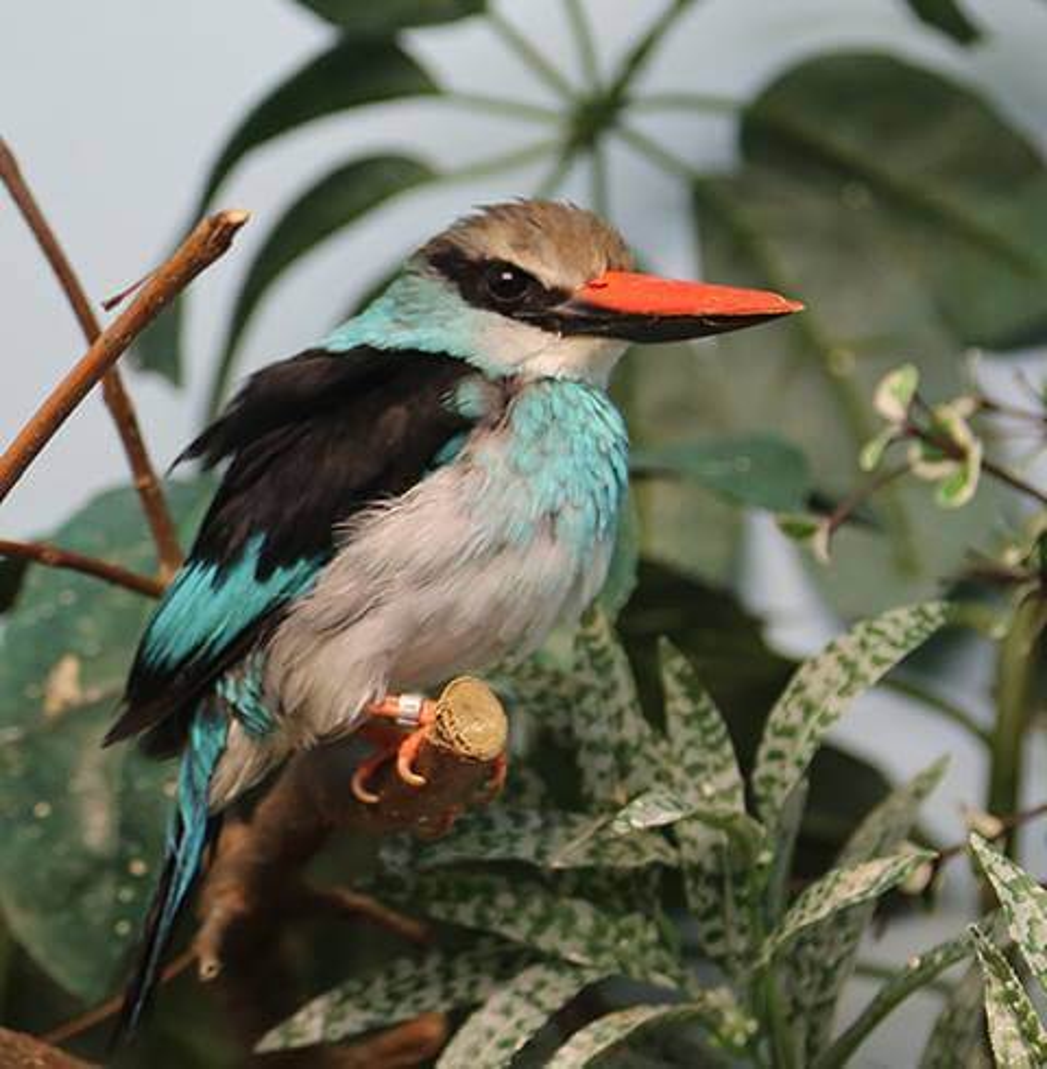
### Could you tell me the width of the bird in inches? Return JSON.
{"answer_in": 3.4}

